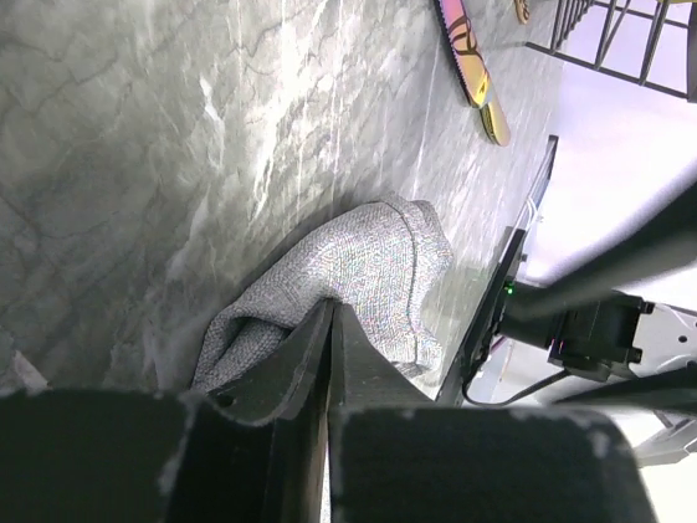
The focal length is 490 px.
the surface at x=178, y=5 observed depth: 8.3 cm
point-to-point distance the surface at x=44, y=367–the surface at x=178, y=5: 6.5 cm
the surface at x=44, y=367 or the surface at x=529, y=66 farther away: The surface at x=529, y=66
depth to the surface at x=522, y=4: 29.0 cm
